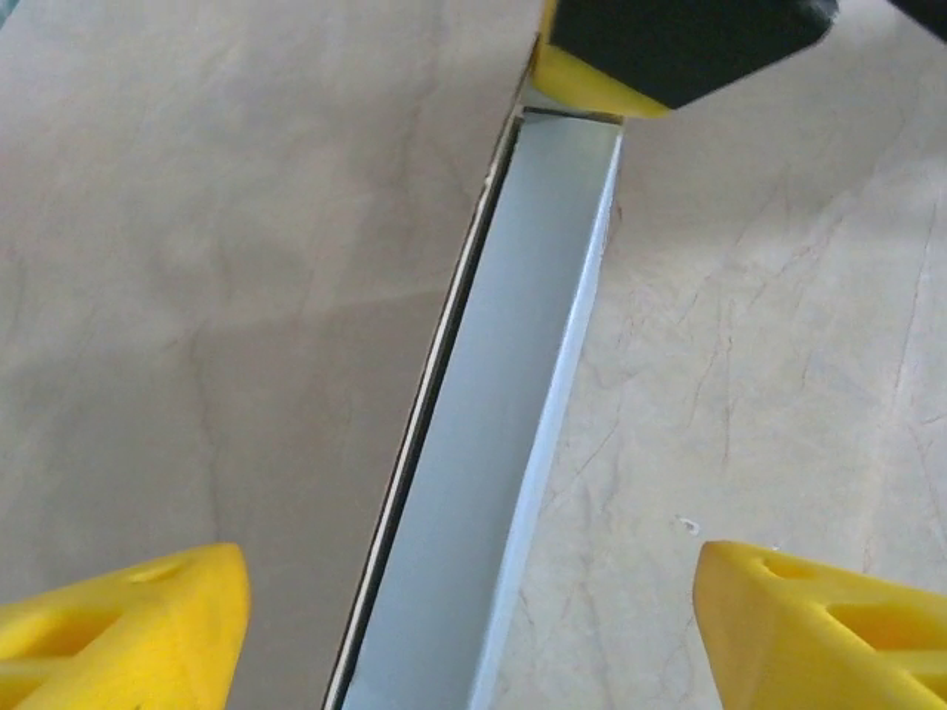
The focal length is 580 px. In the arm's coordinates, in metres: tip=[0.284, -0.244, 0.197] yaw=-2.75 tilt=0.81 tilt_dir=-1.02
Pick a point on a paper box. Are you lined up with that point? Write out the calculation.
Paper box: at (503, 445)
Spot straight below the gripper: (502, 573)
Offset right in the picture ≈ 0.001 m
Offset up in the picture ≈ 0.030 m
Picture right, in the arm's axes = (cos(yaw), sin(yaw)) = (cos(-2.75), sin(-2.75)) = (-0.924, -0.382)
Picture up, in the arm's axes = (-sin(yaw), cos(yaw)) = (0.382, -0.924)
Move = offset right × picture right + offset up × picture up = 0.001 × (-0.924, -0.382) + 0.030 × (0.382, -0.924) = (0.011, -0.028) m
Goal = tip + move = (0.284, -0.244) + (0.011, -0.028) = (0.295, -0.272) m
Length of the move = √(0.011² + (-0.028)²) = 0.030 m
Lined up (within 0.02 m)? 0.030 ≥ 0.02, so no
